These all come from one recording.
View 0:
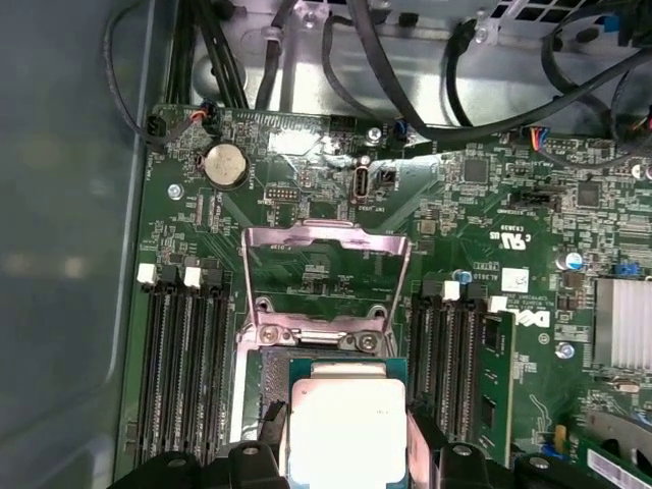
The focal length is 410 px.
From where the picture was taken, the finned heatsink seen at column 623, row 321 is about 186 millimeters away.
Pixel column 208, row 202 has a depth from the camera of 197 millimeters.
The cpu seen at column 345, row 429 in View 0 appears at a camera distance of 148 millimeters.
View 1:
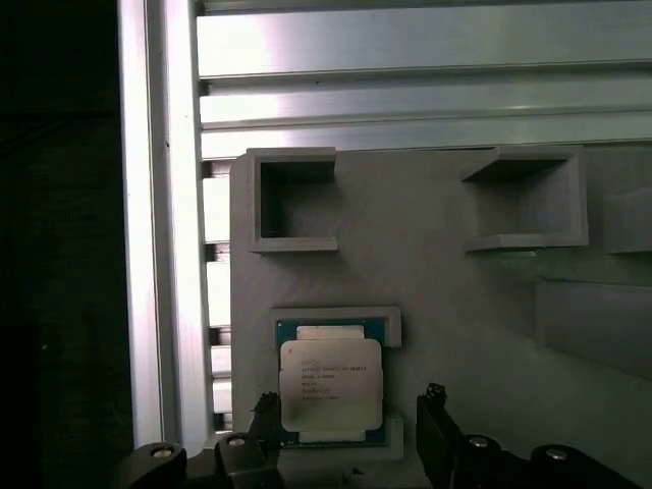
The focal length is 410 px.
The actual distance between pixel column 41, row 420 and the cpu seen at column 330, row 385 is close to 1155 millimeters.
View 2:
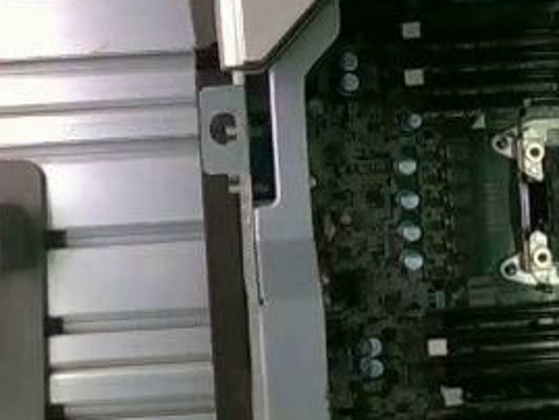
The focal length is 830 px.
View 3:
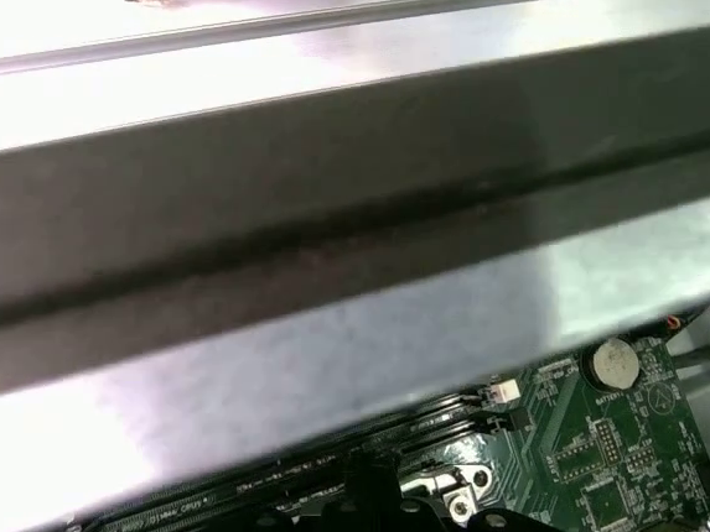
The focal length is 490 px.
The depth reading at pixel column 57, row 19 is 205 millimeters.
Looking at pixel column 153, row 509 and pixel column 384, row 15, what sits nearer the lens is pixel column 153, row 509.
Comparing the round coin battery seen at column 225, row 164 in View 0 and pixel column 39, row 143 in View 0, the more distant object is the round coin battery seen at column 225, row 164 in View 0.
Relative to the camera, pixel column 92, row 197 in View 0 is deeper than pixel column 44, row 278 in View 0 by 24 millimeters.
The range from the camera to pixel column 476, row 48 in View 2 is 368 millimeters.
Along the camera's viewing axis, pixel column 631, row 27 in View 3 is 265 millimeters out.
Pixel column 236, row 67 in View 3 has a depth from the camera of 215 millimeters.
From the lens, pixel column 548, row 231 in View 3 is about 31 millimeters away.
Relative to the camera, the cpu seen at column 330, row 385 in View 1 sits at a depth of 169 millimeters.
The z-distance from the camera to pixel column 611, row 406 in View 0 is 195 millimeters.
